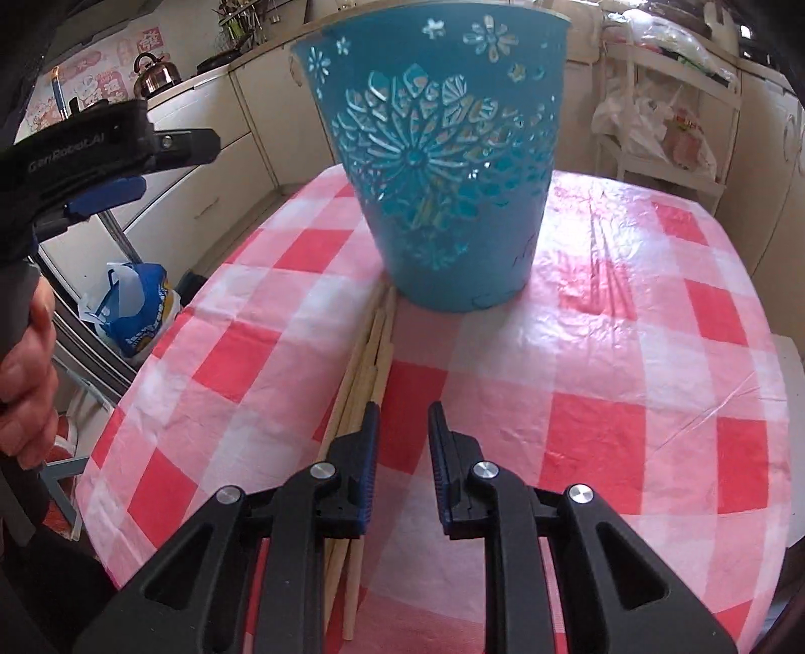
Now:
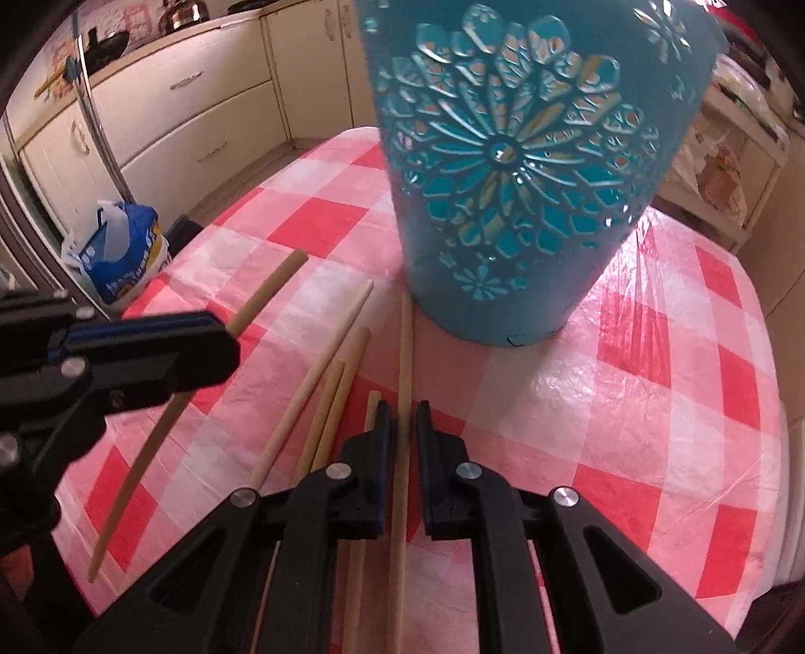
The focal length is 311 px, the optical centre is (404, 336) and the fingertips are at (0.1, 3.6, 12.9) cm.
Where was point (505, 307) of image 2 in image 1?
[458, 272]
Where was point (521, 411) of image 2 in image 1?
[493, 356]
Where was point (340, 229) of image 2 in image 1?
[332, 249]
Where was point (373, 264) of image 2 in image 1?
[362, 271]
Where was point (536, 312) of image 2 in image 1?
[486, 271]
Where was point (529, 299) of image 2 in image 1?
[474, 261]
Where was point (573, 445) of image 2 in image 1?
[546, 377]
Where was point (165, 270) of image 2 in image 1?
[187, 307]
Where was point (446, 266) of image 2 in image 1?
[406, 249]
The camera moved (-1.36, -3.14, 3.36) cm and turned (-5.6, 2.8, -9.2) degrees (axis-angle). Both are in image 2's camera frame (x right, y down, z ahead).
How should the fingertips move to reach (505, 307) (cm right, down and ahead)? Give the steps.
Same point in image 1: (458, 272)
Lens distortion: small
Without the rotation = (458, 272) rotated by (5.6, -2.8, 9.2) degrees = (456, 249)
Disparity in y = 249 - 307 = -58 px
Pixels from centre = 249 - 336 = -87 px
Depth = (focal length * move down - pixels from centre * move ahead) / disparity = (311 * (-3.14) - (-87) * 3.36) / (-58) = (-976.54 - (-292.32)) / (-58) = -684.22 / (-58) = 11.8 cm
Right of the camera ≈ 4.0 cm
Down from the camera ≈ -1.2 cm
From the fingertips = (right, down, depth) - fingertips = (4.0, -1.2, 11.8) - (0.1, 3.6, 12.9) = (3.9, -4.8, -1.1) cm
Would the fingertips close on that exact spot? no
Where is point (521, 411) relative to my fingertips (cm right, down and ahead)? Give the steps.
Same point in image 1: (493, 356)
Lens distortion: small
Without the rotation = (493, 356) rotated by (5.6, -2.8, 9.2) degrees = (475, 338)
Disparity in y = 338 - 411 = -73 px
Pixels from centre = 338 - 336 = 2 px
Depth = (focal length * move down - pixels from centre * move ahead) / disparity = (311 * (-3.14) - 2 * 3.36) / (-73) = (-976.54 - 6.72) / (-73) = -983.26 / (-73) = 13.5 cm
Right of the camera ≈ 5.5 cm
Down from the camera ≈ 3.5 cm
From the fingertips = (right, down, depth) - fingertips = (5.5, 3.5, 13.5) - (0.1, 3.6, 12.9) = (5.4, -0.1, 0.6) cm
Would the fingertips close on that exact spot? no
